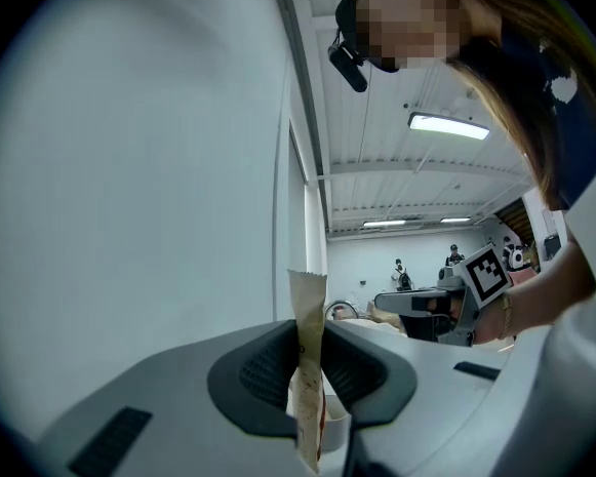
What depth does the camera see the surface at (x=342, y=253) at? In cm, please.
approx. 381.0 centimeters
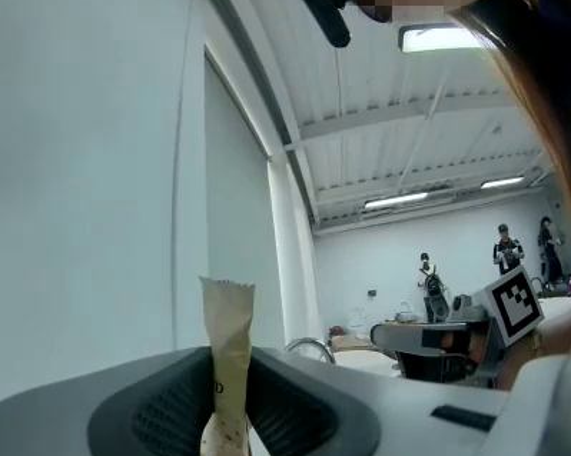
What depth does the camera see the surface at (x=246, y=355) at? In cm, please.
approx. 8.5 centimeters
